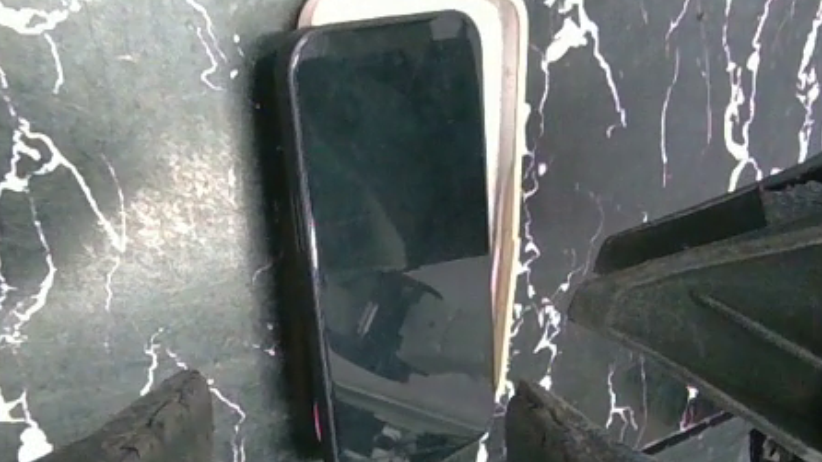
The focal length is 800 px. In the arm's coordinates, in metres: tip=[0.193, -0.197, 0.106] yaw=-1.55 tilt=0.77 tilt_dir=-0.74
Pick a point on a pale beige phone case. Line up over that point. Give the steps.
Pale beige phone case: at (507, 120)
Where the gripper would land: (172, 260)
Error right in the image: about 0.119 m
Error up in the image: about 0.031 m
Image right, in the arm's axes = (cos(yaw), sin(yaw)) = (cos(-1.55), sin(-1.55)) = (0.021, -1.000)
Image up, in the arm's axes = (-sin(yaw), cos(yaw)) = (1.000, 0.021)
Move = error right * image right + error up * image up = 0.119 * (0.021, -1.000) + 0.031 * (1.000, 0.021) = (0.033, -0.118) m
New position = tip + move = (0.193, -0.197) + (0.033, -0.118) = (0.226, -0.315) m
Length of the move = sqrt(0.033^2 + (-0.118)^2) = 0.123 m
Lined up before moving (within 0.02 m)? 0.123 >= 0.02, so no
